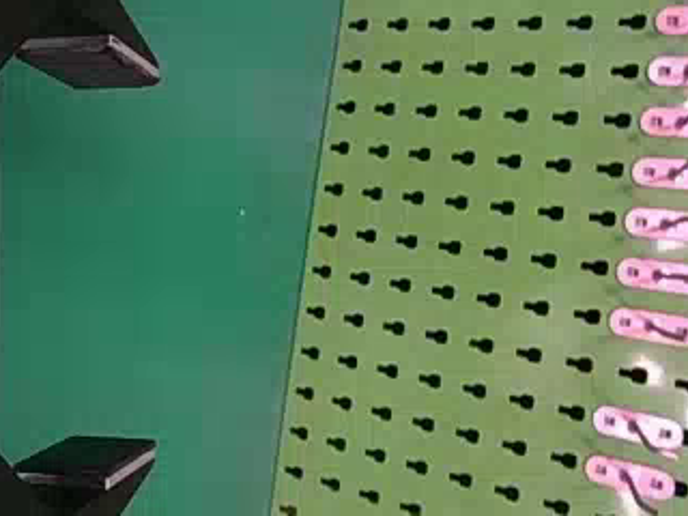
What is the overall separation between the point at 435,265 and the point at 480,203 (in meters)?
0.096

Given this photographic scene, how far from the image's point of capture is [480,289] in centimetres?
56.3

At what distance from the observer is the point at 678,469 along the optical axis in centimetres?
46.9

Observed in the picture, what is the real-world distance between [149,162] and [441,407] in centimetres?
43.0

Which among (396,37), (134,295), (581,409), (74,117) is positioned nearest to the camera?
(74,117)

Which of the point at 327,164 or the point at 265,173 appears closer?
the point at 265,173

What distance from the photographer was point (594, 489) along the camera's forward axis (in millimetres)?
501

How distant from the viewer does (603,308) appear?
0.505m

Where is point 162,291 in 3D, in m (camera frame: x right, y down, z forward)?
(-0.162, 0.030, 0.433)

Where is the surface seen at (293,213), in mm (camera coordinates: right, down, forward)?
(-65, -58, 618)

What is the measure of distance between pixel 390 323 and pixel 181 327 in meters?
0.271

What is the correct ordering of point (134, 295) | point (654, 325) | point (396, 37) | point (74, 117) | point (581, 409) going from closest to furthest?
point (74, 117) → point (134, 295) → point (654, 325) → point (581, 409) → point (396, 37)

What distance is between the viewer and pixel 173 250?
438 mm

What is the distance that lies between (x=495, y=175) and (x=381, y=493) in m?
0.438

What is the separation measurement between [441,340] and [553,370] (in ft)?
0.457

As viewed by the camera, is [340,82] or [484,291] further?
[340,82]

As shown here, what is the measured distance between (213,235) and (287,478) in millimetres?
383

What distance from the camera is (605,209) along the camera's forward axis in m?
0.507

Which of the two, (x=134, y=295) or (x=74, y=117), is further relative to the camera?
(x=134, y=295)

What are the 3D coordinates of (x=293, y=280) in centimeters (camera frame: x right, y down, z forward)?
(-6.7, 3.1, 64.3)

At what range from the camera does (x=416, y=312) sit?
1.954 ft

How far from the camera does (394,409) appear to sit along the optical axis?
60.3cm

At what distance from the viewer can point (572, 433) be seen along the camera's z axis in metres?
0.514
